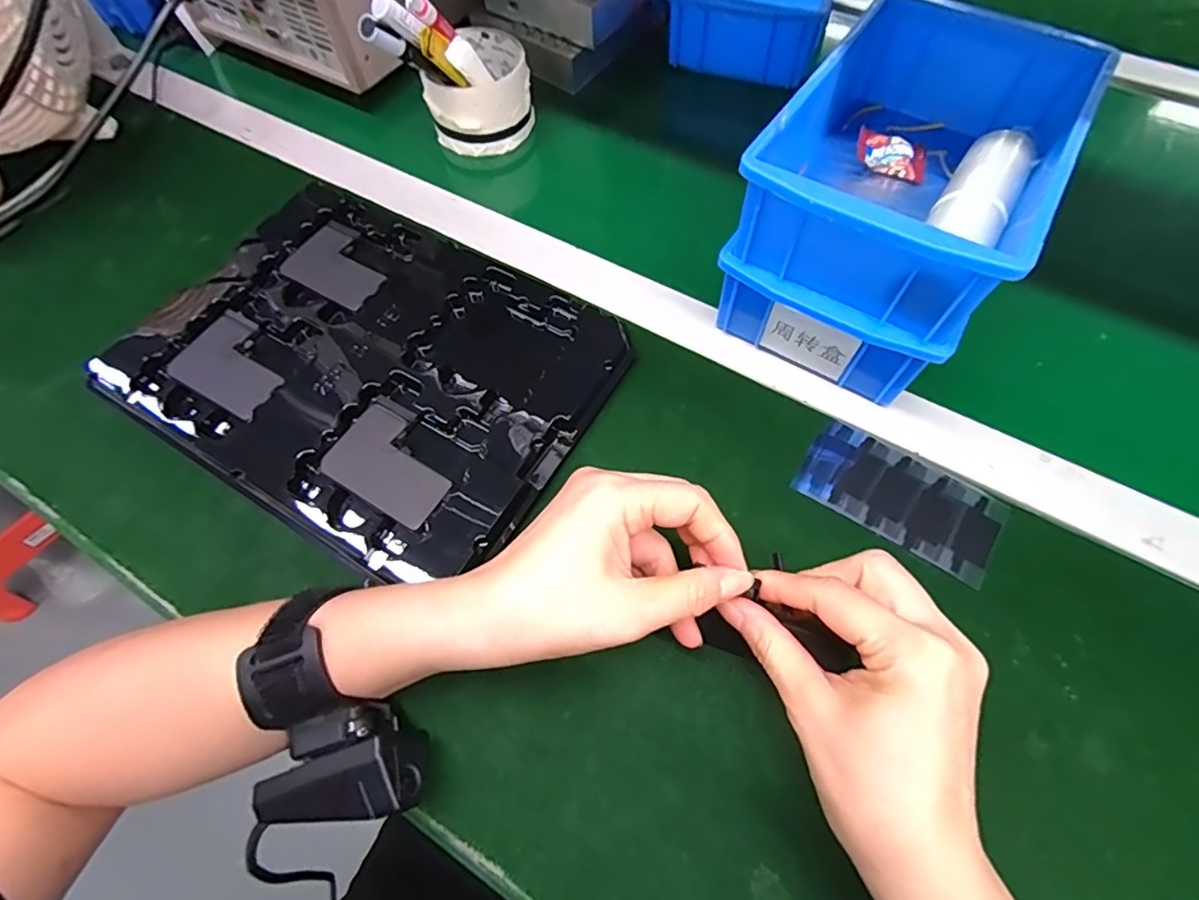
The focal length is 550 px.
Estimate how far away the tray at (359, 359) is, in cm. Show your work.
Edges: (168, 299), (515, 535)
Actual span ≈ 27.2 cm
Span in the image = √((515 - 168)² + (535 - 299)²) = 420 px
Distance = focal length · actual span / span in the image = 550 · 27.2 / 420 = 35.6 cm
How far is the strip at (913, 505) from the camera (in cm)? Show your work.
Edges: (809, 446), (993, 548)
Actual span ≈ 12.1 cm
Span in the image = √((993 - 809)² + (548 - 446)²) = 210 px
Distance = focal length · actual span / span in the image = 550 · 12.1 / 210 = 31.7 cm
